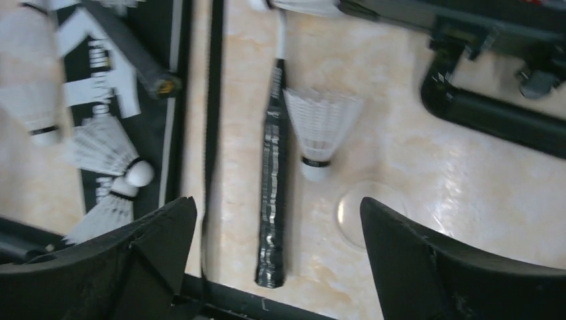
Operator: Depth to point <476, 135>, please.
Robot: Maybe 22.7 centimetres.
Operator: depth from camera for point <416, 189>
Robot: That's 24.3 centimetres.
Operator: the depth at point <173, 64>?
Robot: 29.4 centimetres from the camera.
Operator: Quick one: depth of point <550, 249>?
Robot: Depth: 21.7 centimetres.
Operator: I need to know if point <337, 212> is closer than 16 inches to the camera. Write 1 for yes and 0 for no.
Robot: 1
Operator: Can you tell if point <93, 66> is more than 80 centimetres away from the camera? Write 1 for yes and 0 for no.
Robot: 0
